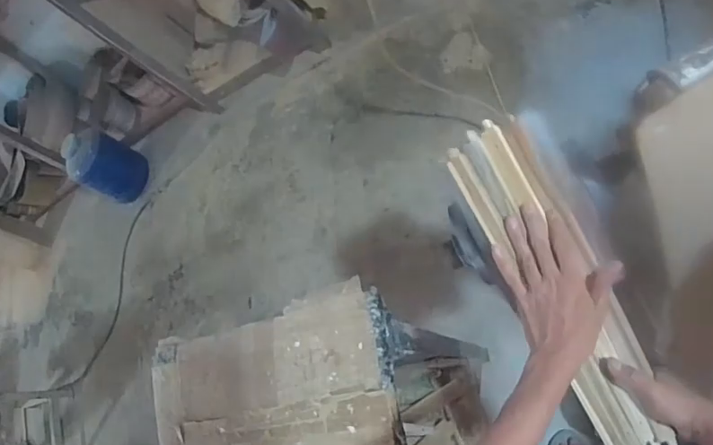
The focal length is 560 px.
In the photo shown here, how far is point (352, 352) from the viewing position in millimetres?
898

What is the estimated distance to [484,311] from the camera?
1.584 m

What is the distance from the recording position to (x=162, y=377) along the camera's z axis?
1.108m

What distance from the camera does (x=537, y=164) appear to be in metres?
0.629

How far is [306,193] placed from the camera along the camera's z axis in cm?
205.1

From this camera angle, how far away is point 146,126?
2643 mm

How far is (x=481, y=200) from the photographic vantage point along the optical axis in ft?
2.052

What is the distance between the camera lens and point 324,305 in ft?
3.098

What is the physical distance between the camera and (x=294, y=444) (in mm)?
901
